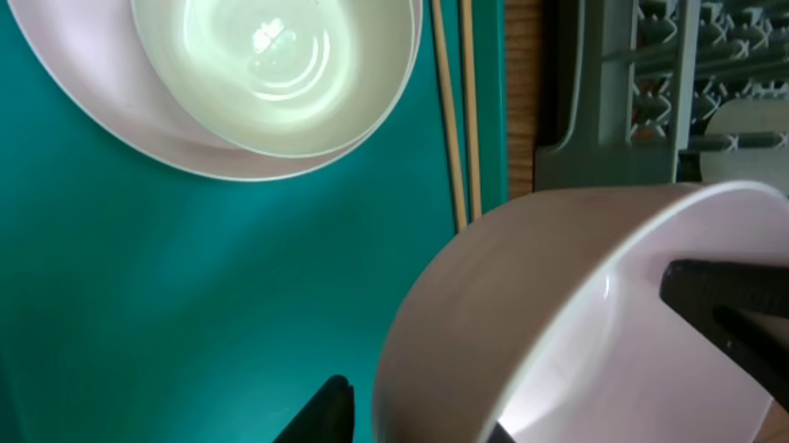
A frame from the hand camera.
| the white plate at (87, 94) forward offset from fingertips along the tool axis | 12.7 centimeters. |
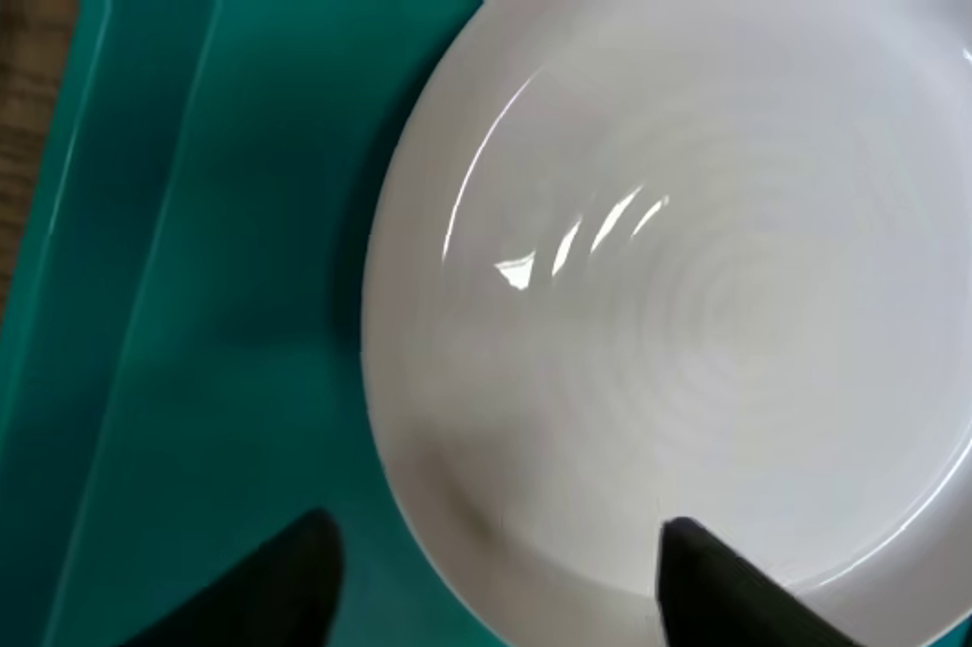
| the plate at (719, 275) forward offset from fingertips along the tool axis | 6.2 centimeters. |
